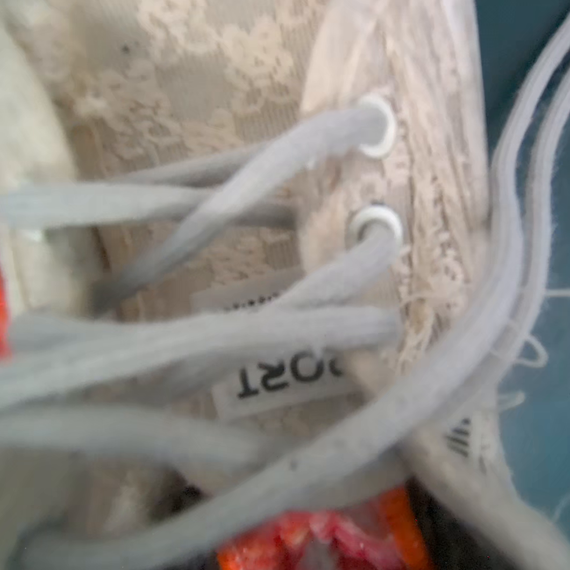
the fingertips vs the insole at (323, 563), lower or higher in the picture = higher
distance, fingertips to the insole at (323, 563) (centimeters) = 1.7
